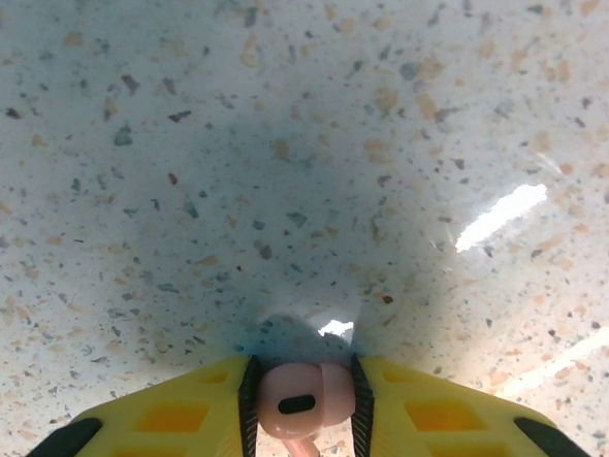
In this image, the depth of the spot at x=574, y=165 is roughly 7.1 cm.
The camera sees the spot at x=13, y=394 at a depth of 10.2 cm.
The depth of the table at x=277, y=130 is 7.2 cm.
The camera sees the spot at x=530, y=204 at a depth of 7.4 cm.
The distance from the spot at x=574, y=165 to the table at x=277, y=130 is 5.3 cm.
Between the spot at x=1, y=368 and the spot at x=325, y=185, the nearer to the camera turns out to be the spot at x=325, y=185.
